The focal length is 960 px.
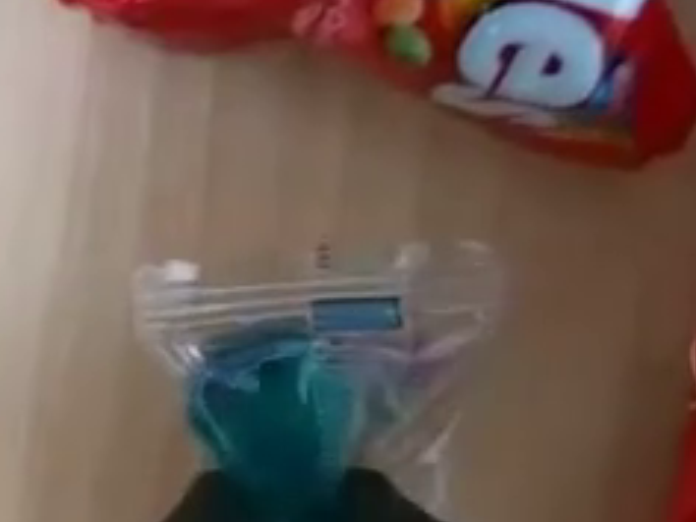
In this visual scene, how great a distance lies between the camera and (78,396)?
9.9 cm

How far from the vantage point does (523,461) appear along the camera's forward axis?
0.106 m

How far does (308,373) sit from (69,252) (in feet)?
0.091

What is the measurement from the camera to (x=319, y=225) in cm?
10.1

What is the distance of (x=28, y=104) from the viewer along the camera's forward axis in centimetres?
9.6

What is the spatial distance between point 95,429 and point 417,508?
0.114 feet

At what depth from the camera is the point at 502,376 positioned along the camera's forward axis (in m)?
0.105

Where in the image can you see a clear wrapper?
[314, 376]

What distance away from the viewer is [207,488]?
0.097 m

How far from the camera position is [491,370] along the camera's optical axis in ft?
0.343

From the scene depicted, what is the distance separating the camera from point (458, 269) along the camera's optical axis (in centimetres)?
10.3

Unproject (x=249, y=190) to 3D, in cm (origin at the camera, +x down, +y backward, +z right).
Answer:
(-0.7, -10.0, -1.0)

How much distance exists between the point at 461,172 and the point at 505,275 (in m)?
0.012

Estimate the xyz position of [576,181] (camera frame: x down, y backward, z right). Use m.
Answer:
(-0.008, -0.104, 0.023)

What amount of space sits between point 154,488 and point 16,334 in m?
0.022
